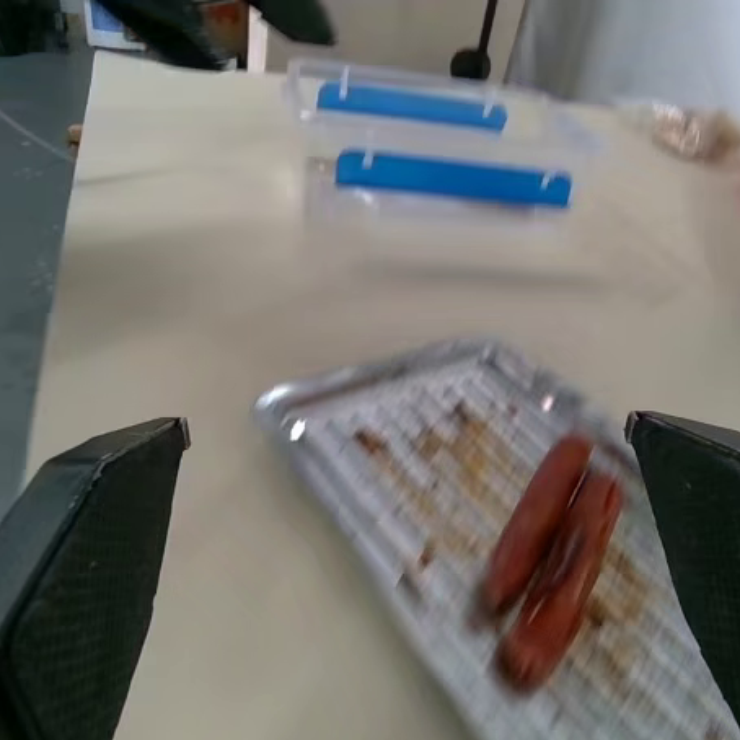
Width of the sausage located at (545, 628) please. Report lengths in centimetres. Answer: 1.6cm.
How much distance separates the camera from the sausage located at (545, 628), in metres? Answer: 0.193m.
